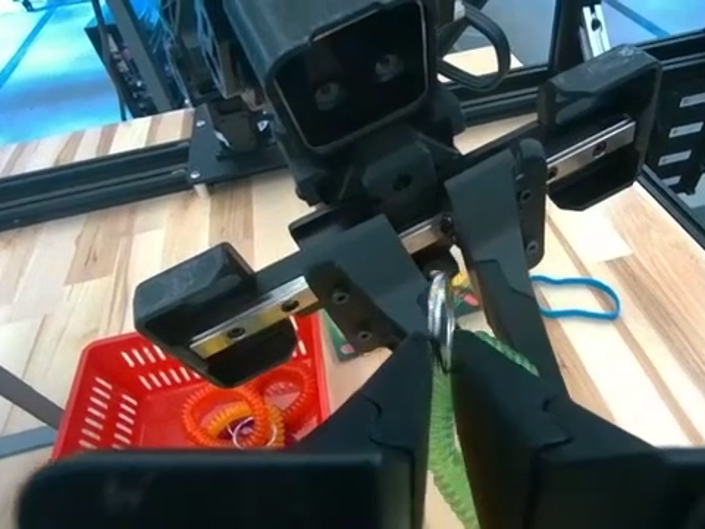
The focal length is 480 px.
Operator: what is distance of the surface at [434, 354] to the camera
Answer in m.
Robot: The surface at [434, 354] sits about 0.101m away.
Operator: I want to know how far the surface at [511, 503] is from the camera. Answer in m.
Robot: It's roughly 0.065m from the lens.
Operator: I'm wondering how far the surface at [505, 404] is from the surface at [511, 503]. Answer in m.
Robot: ~0.014m
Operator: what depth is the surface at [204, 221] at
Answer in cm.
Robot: That's 49.4cm.
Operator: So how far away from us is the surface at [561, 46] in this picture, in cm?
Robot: Somewhere near 48.1cm.
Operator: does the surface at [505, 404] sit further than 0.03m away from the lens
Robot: yep
